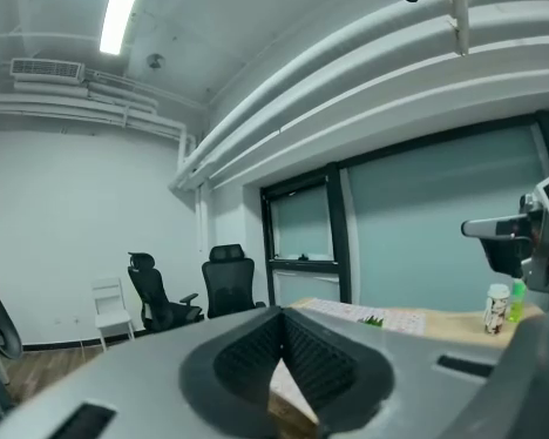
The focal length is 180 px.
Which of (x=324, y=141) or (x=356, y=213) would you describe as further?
(x=356, y=213)

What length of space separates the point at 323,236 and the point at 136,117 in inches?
100.19

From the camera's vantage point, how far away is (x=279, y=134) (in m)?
1.364

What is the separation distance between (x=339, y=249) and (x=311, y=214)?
484mm

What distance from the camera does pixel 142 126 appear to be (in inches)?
71.18

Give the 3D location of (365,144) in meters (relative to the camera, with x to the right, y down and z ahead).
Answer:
(0.642, -0.534, 1.111)

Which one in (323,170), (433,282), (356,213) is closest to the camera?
(433,282)

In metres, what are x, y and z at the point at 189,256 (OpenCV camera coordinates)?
(-1.226, 0.530, 2.402)

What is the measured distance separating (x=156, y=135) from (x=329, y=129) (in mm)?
2444

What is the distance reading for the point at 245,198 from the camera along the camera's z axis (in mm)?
1925

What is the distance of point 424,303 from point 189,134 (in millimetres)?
3298

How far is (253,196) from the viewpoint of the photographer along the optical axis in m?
2.019

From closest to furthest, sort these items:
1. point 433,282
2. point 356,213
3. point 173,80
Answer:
point 433,282, point 356,213, point 173,80

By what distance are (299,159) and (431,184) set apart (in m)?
1.005

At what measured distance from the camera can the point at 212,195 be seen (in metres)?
2.444

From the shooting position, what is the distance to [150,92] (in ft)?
5.784

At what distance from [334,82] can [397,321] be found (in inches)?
50.10

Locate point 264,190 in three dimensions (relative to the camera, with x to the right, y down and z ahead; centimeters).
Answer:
(-11.9, -34.0, 207.0)

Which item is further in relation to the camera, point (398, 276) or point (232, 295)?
point (232, 295)

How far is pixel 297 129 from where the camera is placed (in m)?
1.283

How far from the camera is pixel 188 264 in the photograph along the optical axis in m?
2.375

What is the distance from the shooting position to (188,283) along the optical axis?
2321 mm

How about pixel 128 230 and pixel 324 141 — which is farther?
pixel 128 230
